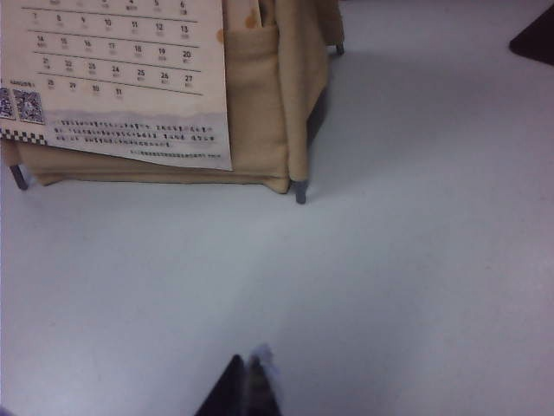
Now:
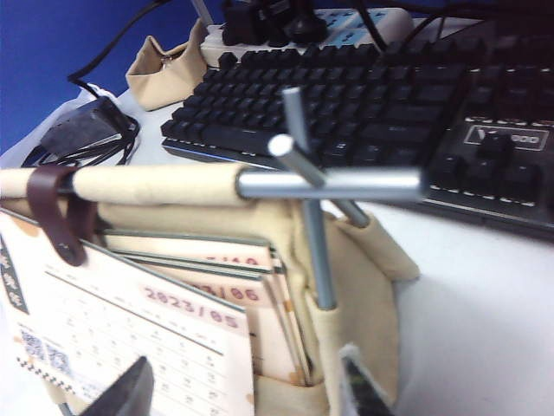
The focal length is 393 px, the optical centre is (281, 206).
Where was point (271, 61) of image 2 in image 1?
out of view
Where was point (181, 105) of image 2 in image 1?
out of view
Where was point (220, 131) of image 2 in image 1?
out of view
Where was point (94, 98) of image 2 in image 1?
out of view
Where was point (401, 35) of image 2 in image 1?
out of view
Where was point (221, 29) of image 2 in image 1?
out of view
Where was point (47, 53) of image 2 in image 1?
out of view
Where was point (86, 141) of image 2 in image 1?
out of view
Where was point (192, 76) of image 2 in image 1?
out of view
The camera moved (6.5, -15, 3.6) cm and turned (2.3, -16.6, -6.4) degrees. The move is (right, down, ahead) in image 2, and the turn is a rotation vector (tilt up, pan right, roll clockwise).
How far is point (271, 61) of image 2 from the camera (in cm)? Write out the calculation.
In image 1: out of view, so can't triangulate
Depth by eye ~ 39.0 cm
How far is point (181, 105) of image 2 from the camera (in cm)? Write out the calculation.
In image 1: out of view, so can't triangulate
Depth by eye ~ 51.5 cm
